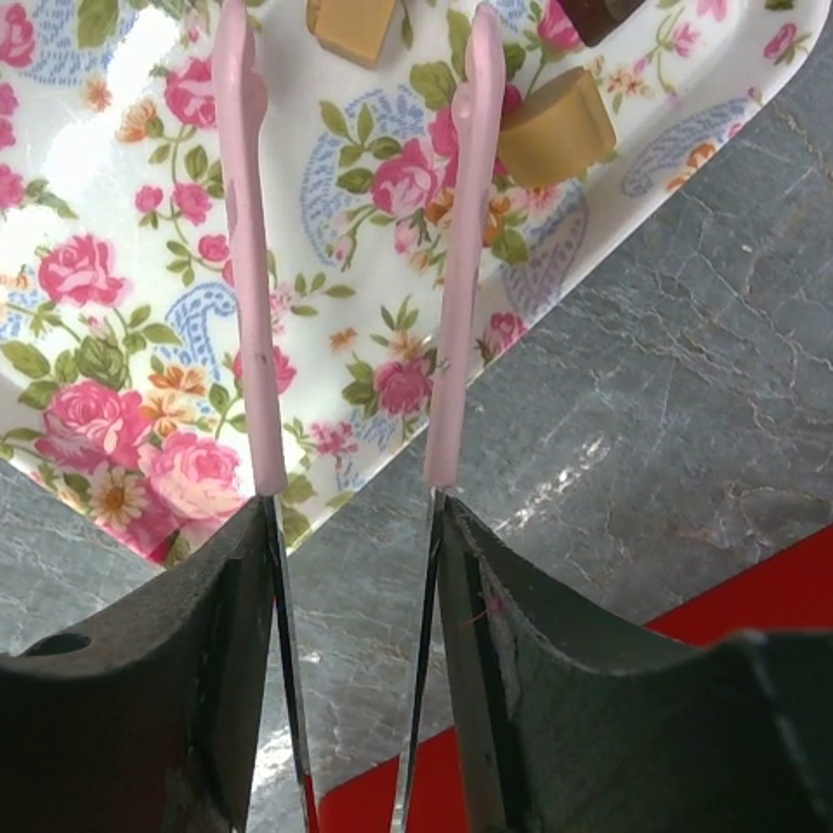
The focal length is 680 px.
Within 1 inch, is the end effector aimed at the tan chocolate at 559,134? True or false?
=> False
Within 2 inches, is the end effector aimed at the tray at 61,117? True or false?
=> False
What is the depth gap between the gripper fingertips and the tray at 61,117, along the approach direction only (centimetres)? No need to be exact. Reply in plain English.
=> The axial distance from the jaws to the tray at 61,117 is 7 centimetres.
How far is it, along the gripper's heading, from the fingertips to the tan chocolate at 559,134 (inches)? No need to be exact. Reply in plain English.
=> Counting only the direction the gripper points, the tan chocolate at 559,134 is ahead of the jaw tips by 2 inches.
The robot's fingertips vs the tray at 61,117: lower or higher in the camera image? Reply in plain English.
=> The robot's fingertips are lower in the camera image.
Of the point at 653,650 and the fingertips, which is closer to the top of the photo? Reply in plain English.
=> The fingertips are nearer the top of the photo than the point at 653,650.
